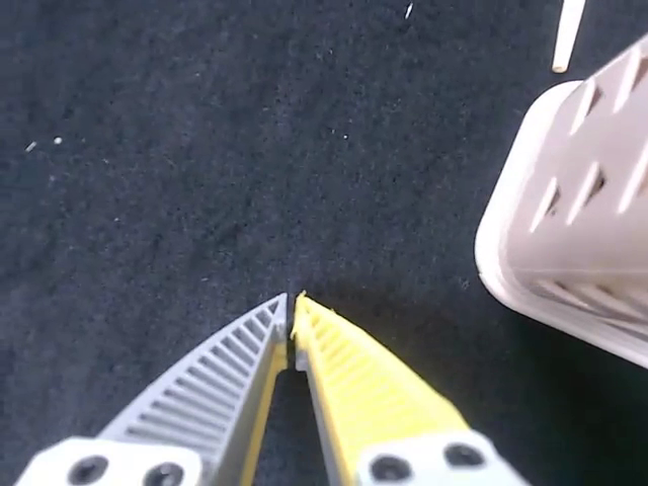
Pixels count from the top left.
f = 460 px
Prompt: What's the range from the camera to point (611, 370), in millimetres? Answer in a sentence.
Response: Point (611, 370) is at a depth of 140 millimetres.

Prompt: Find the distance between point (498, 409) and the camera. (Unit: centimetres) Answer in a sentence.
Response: Relative to the camera, point (498, 409) sits at a depth of 13.8 centimetres.

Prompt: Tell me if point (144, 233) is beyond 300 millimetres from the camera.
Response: no

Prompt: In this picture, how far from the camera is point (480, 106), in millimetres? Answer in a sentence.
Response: Measured from the camera, point (480, 106) is 146 millimetres away.

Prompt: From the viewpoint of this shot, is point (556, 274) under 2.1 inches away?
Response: no

